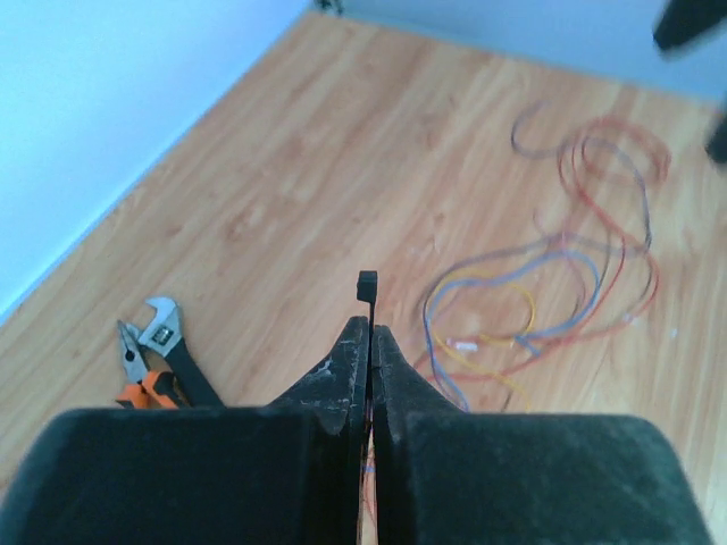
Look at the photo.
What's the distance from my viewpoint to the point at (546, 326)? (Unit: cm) It's roughly 37.4 centimeters from the lens.
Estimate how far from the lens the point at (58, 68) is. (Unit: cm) 41.7 centimeters or so.
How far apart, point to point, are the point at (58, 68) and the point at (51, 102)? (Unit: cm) I'd say 3.3 centimeters.
